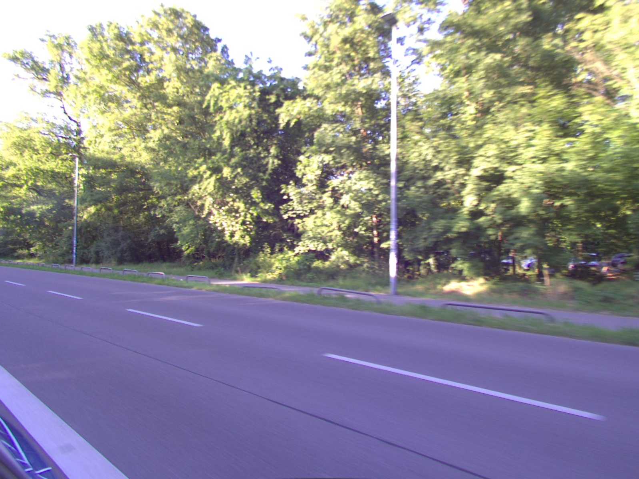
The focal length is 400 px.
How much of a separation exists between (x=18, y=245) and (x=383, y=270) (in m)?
47.9

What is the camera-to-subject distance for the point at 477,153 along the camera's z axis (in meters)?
12.2

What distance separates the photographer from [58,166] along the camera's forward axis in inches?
1688

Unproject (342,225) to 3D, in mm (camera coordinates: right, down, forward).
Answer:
(1072, -622, 18417)

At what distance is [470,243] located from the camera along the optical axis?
12.5 metres

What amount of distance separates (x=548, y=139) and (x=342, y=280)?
8.88m

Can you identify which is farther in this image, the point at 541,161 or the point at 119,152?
the point at 119,152

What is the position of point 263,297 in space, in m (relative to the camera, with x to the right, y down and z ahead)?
(-1.53, 1.54, 10.95)

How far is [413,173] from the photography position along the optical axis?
14351 millimetres

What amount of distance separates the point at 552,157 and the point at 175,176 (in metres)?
19.0

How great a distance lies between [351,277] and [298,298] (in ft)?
21.0

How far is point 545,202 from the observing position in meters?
10.8

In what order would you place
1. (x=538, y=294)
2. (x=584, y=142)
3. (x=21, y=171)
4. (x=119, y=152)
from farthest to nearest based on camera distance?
(x=21, y=171) → (x=119, y=152) → (x=538, y=294) → (x=584, y=142)

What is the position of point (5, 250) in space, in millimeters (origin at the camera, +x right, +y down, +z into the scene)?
(-37420, 1208, 48250)

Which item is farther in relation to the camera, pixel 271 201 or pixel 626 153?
pixel 271 201

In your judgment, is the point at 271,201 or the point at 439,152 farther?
the point at 271,201

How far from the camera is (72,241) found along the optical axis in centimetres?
3384

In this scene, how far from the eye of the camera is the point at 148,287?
46.3 feet

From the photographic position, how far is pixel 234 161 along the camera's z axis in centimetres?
2463

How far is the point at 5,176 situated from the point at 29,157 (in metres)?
3.99

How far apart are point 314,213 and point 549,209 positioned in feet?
36.9

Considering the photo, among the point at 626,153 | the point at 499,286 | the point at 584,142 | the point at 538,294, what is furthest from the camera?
the point at 499,286

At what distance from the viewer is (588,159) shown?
32.9 ft
